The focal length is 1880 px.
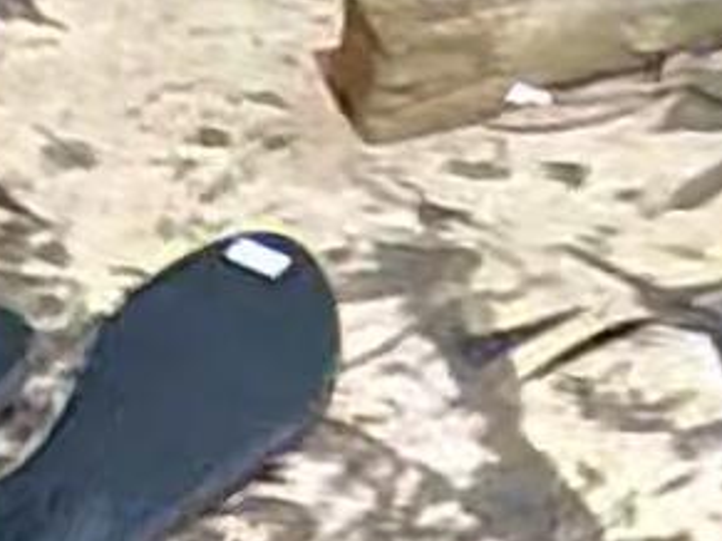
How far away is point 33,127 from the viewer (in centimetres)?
84.6

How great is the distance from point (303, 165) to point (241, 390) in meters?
0.147

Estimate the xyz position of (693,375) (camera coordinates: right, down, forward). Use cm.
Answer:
(13.5, 4.3, 76.1)

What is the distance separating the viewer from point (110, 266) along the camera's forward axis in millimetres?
778

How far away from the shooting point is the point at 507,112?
87.1cm

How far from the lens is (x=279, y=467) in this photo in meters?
0.709

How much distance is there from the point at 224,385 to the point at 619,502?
159 mm

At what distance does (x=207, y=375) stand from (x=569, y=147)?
23.1 cm

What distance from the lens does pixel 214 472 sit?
0.707 meters

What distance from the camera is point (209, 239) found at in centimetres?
80.3

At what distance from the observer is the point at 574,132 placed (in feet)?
2.880

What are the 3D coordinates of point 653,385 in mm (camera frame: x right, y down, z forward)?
(117, 46, 751)

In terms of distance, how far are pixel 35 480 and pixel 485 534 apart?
0.550ft

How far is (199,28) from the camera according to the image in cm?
90.5

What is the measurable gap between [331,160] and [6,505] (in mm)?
241

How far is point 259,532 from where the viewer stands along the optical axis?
681 mm

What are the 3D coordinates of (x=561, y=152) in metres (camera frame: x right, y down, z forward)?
(0.093, -0.054, 0.873)
